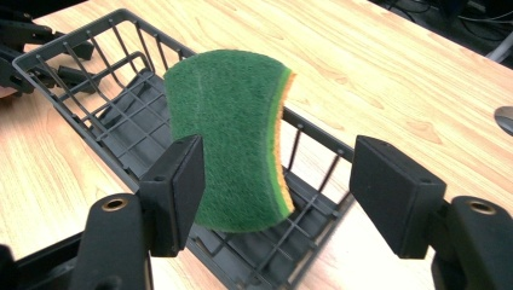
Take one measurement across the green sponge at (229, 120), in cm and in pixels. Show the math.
Real size: about 9.9 cm
Endpoints: (229, 50), (229, 231)
Apparent size = 231 - 50 = 181 px
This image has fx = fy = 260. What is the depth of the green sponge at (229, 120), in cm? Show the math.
Distance = focal length * real size / apparent size = 260 * 9.9 / 181 = 14.2 cm
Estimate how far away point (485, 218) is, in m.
0.061
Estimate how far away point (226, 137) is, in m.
0.140
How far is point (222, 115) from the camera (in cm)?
14.1
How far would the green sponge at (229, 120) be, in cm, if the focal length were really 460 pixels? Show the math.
Distance = focal length * real size / apparent size = 460 * 9.9 / 181 = 25.2 cm
